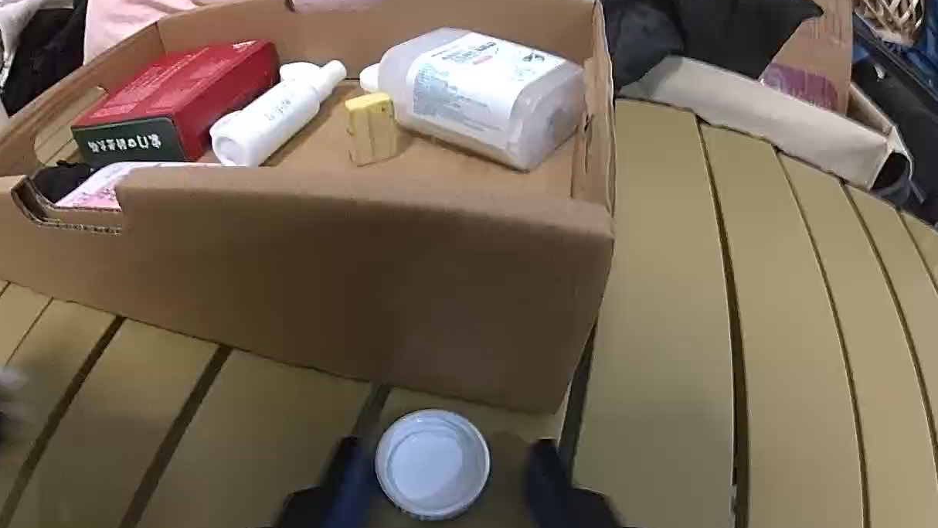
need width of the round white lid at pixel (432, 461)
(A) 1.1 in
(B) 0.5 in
A
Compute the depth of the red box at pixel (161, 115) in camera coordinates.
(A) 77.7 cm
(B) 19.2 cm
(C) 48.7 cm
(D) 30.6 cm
B
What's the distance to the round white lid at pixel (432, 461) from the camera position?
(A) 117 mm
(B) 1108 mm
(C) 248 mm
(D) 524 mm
A
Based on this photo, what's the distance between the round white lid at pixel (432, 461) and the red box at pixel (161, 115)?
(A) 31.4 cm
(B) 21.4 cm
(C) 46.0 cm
B
